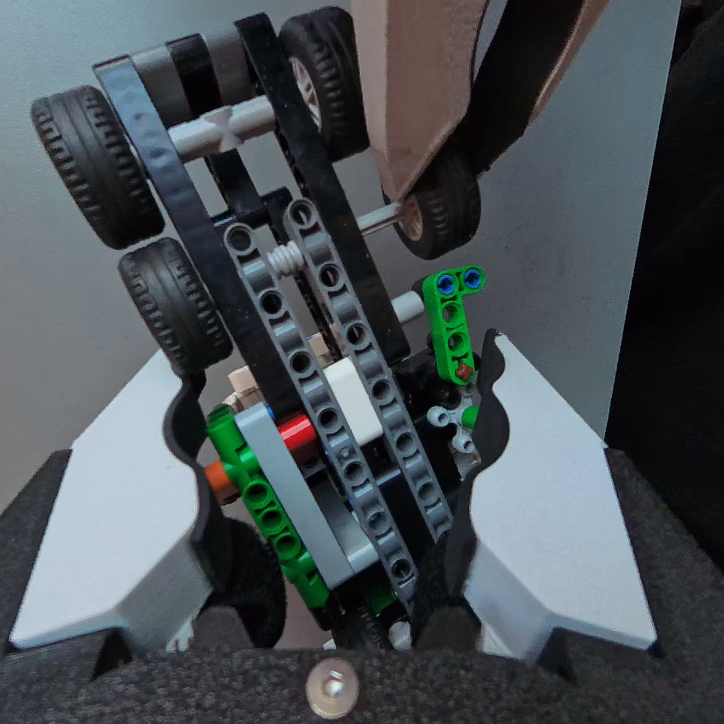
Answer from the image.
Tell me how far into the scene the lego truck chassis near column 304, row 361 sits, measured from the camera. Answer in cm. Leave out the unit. 10.7
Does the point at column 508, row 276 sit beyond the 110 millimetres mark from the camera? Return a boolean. True
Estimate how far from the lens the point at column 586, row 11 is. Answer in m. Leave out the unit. 0.085
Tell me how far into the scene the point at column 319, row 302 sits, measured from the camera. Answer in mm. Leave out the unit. 111
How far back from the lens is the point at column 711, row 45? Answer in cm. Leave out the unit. 23.5
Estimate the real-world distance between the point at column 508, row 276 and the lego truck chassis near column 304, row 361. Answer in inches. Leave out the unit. 5.9
